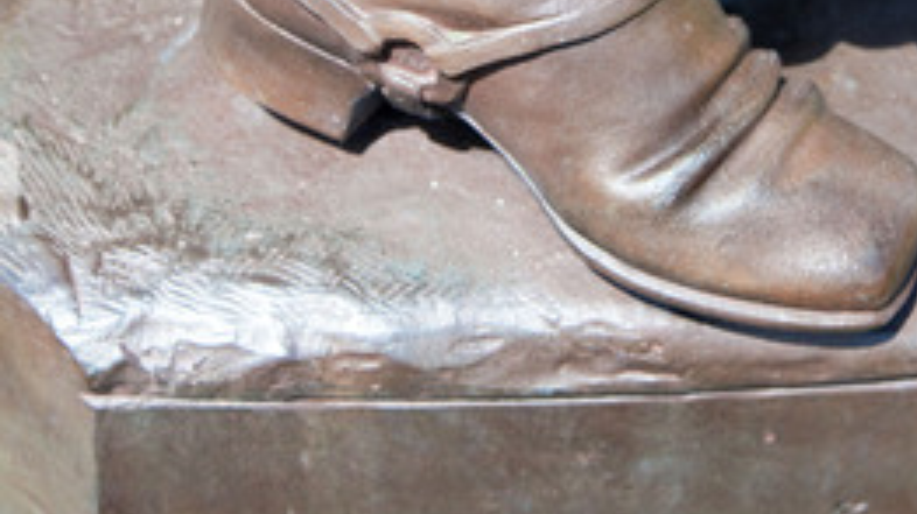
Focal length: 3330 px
> So how far away from us is the boot heel seen at 285,68 in this picture? No need to be exact.
120 centimetres
> What is the longest dimension of the boot heel seen at 285,68? No need to be exact.
7 centimetres
